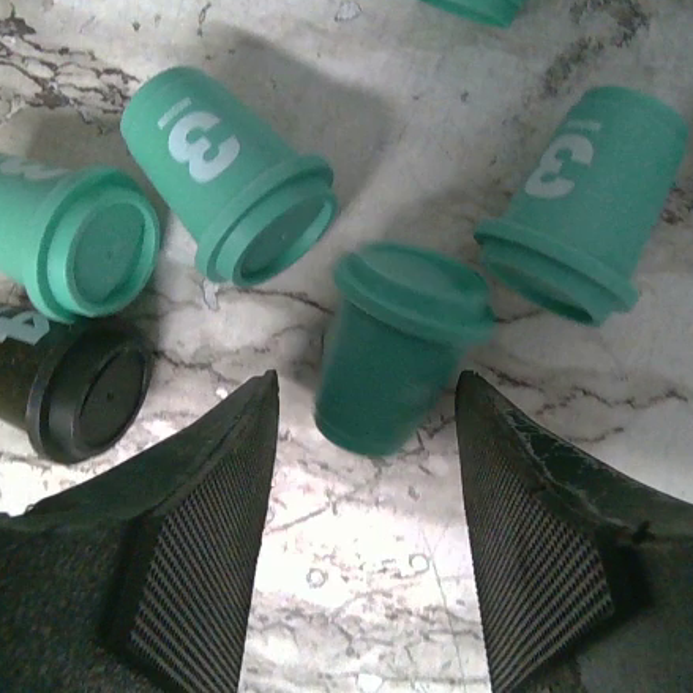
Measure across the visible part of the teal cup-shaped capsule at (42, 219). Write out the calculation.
True size ~ 3.0 cm
Edges: (32, 301), (50, 168)
Apparent size = sqrt((50 - 32)**2 + (301 - 168)**2) = 134 px
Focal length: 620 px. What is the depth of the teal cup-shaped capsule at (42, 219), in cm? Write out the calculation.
Distance from the camera = focal length * true size / apparent size = 620 * 3.0 / 134 = 13.9 cm
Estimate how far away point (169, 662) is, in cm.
7.4
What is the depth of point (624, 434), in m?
0.156
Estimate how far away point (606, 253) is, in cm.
11.9
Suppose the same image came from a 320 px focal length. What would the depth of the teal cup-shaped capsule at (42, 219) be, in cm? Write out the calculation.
Distance from the camera = focal length * true size / apparent size = 320 * 3.0 / 134 = 7.2 cm
